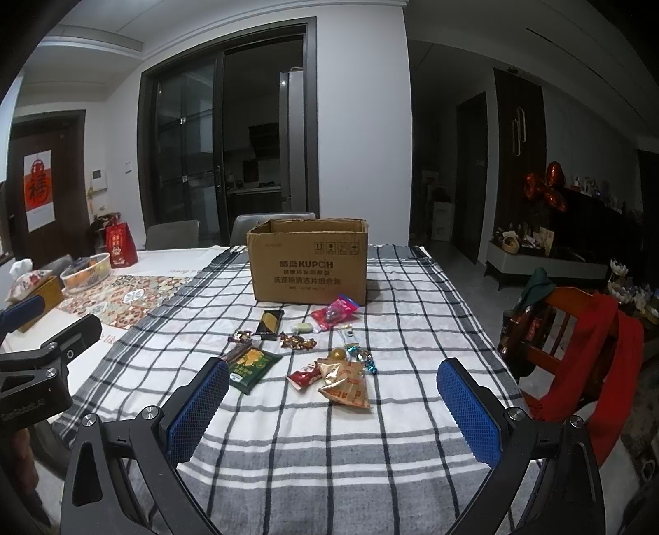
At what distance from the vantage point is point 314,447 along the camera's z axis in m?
0.237

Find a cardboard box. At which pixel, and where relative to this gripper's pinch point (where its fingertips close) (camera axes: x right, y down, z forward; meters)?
[309,268], offset (-0.047, -0.066, 0.355)

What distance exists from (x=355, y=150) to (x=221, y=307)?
1328 millimetres

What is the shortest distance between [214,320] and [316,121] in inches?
56.13

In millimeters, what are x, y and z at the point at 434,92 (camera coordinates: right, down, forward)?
(1460, -2753, 2677)

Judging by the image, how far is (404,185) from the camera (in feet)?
4.909

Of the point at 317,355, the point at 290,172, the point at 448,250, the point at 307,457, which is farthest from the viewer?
the point at 448,250

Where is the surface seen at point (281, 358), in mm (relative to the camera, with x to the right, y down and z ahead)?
(-79, 115, 376)

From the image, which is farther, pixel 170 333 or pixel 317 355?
pixel 170 333

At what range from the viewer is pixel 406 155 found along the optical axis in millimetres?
1410

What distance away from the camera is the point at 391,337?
41.9cm

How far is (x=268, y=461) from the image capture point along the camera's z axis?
21.6cm

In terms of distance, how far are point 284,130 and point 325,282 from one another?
1.634m

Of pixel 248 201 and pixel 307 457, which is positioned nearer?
pixel 307 457

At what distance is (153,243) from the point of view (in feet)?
3.309

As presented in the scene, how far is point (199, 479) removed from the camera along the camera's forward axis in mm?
181

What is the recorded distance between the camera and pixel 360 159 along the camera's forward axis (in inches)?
57.11

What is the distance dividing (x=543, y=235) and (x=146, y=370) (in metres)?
3.035
